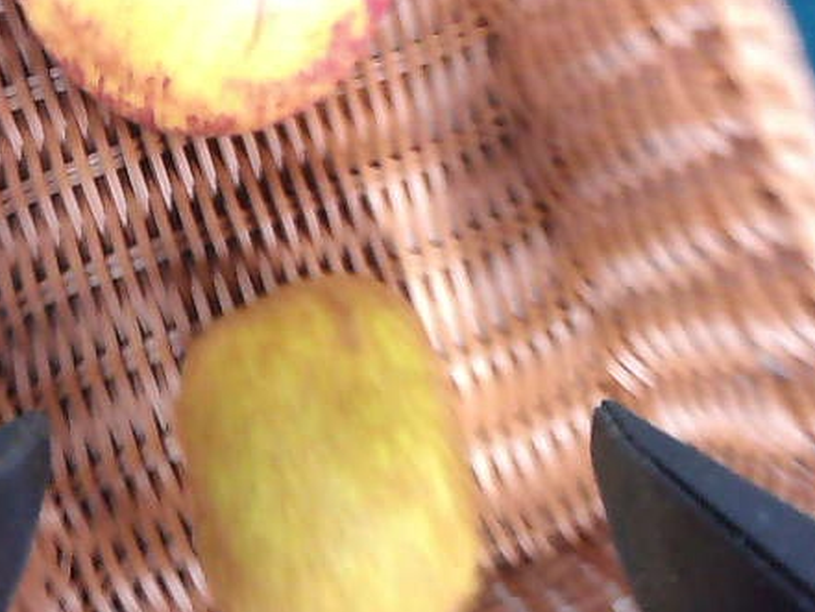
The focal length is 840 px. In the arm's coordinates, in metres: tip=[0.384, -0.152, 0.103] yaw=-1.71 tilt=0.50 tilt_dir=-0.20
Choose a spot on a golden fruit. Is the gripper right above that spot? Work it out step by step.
Golden fruit: at (328, 470)
Going straight down, the gripper lands at: (328, 421)
Offset right in the image ≈ 0.000 m
Offset up in the image ≈ -0.008 m
Image right, in the arm's axes = (cos(yaw), sin(yaw)) = (cos(-1.71), sin(-1.71)) = (-0.139, -0.990)
Image up, in the arm's axes = (-sin(yaw), cos(yaw)) = (0.990, -0.139)
Move = offset right × image right + offset up × image up = 0.000 × (-0.139, -0.990) + (-0.008) × (0.990, -0.139) = (-0.008, 0.001) m
Goal = tip + move = (0.384, -0.152) + (-0.008, 0.001) = (0.376, -0.151) m
Distance to move = √((-0.008)² + 0.001²) = 0.008 m
Lined up (within 0.02 m)? 0.008 < 0.02, so yes
